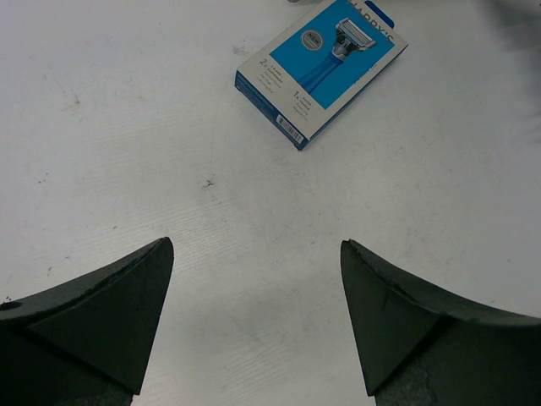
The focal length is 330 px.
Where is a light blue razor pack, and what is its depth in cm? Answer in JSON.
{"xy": [313, 69], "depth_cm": 37.5}
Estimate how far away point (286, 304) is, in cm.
35.4
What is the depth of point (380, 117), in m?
0.418
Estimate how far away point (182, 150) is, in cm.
36.7
